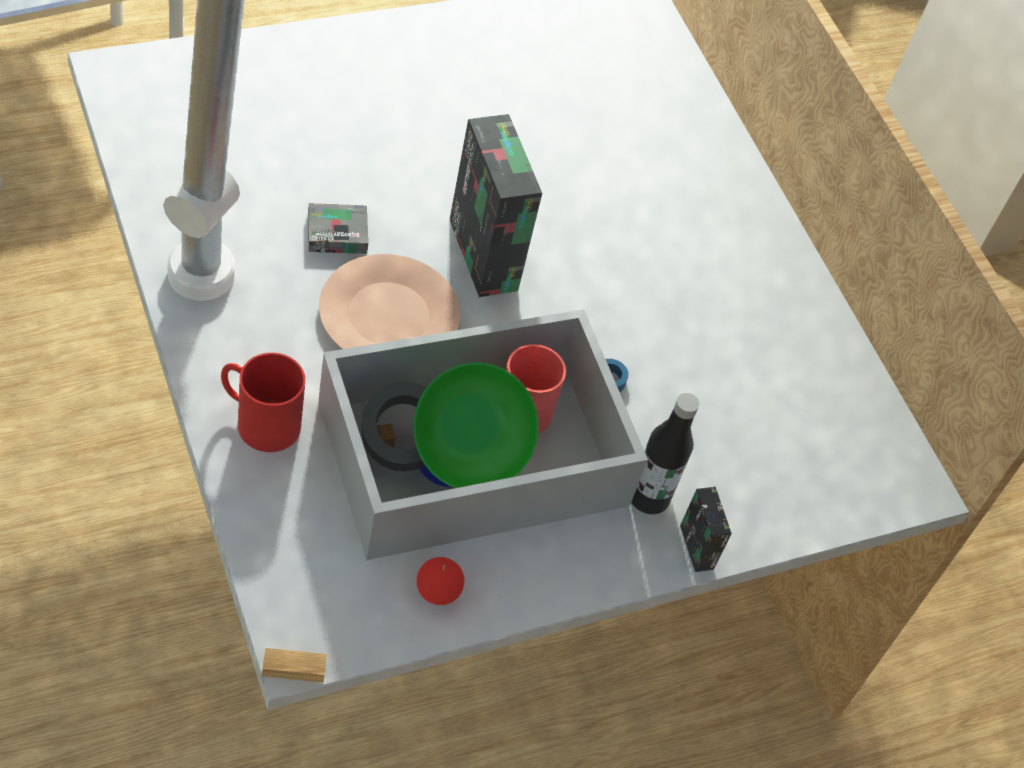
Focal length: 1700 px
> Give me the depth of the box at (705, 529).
2.28 m
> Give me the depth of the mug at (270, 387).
2.36 m
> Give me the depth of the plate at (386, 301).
2.52 m
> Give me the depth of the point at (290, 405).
2.27 m
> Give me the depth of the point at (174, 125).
2.66 m
